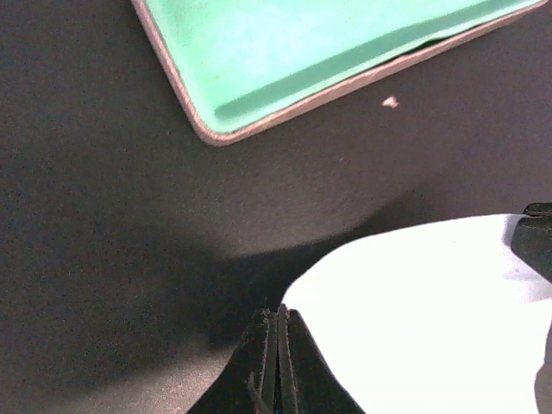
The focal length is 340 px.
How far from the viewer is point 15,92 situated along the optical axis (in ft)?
0.325

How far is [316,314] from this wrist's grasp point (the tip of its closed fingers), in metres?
0.020

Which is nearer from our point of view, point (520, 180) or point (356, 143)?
point (356, 143)

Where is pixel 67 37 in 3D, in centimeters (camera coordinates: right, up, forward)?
(-6.5, 5.3, 10.3)

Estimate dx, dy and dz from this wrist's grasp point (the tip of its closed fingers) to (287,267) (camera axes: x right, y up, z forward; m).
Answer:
(0.003, 0.011, 0.030)

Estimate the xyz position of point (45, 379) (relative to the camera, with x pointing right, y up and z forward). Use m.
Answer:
(-0.071, -0.052, 0.102)

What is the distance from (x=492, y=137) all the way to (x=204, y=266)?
0.143 meters

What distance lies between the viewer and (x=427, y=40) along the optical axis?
0.123 meters

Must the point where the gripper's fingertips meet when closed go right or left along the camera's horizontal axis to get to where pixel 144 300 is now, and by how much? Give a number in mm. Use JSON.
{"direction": "left", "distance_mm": 44}

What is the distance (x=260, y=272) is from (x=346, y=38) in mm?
96

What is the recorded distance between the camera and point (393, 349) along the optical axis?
12.3cm

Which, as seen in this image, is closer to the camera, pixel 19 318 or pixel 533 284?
pixel 19 318

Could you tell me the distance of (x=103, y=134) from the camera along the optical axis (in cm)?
10.7

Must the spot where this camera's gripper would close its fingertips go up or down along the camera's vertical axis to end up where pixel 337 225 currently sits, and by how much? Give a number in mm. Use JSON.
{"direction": "up", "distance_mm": 27}

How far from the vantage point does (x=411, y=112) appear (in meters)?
0.143

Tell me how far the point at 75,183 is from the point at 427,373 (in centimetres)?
14.1

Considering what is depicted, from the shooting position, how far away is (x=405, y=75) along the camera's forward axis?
142 millimetres

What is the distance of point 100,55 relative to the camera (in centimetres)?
10.6

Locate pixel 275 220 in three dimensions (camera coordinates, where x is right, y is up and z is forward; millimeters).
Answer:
(0, -4, 124)

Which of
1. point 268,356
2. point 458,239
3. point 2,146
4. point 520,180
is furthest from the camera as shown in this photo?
point 520,180

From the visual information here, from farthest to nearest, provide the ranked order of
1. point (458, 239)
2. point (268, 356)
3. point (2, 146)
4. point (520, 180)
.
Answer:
point (520, 180)
point (458, 239)
point (2, 146)
point (268, 356)

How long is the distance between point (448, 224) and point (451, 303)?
30 mm

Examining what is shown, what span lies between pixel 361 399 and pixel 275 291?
5.0 centimetres

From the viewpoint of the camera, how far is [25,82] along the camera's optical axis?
10.0 centimetres

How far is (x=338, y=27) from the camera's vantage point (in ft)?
0.427
